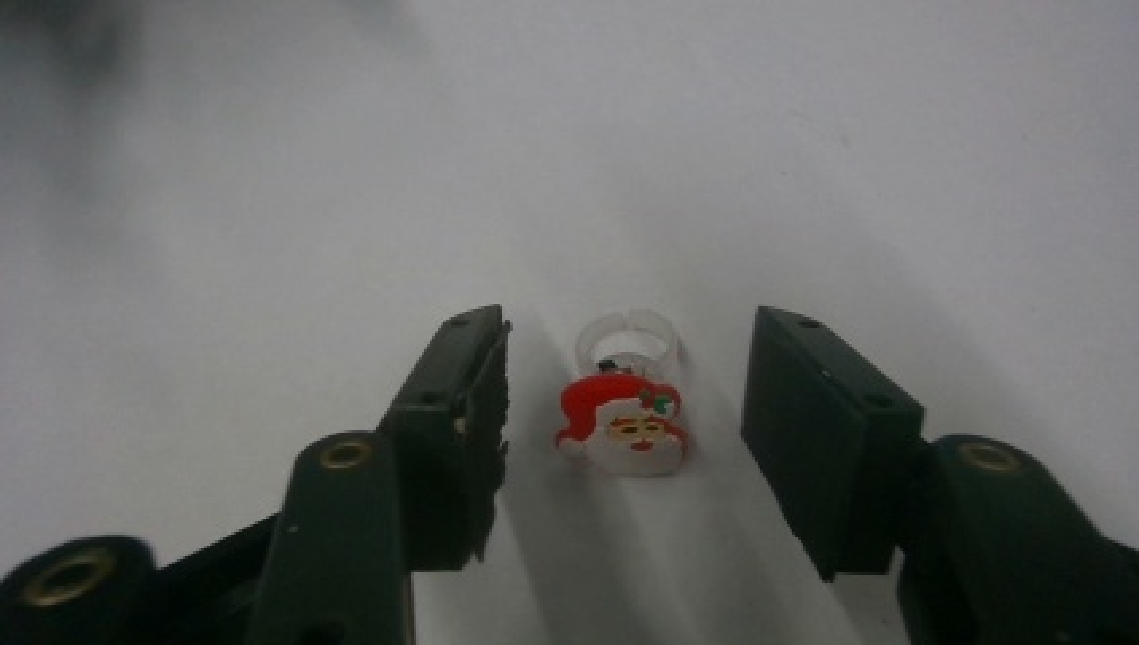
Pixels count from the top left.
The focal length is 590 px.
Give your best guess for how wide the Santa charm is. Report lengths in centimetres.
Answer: 1.9 centimetres
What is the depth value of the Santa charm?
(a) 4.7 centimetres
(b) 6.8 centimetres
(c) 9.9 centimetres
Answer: (c) 9.9 centimetres
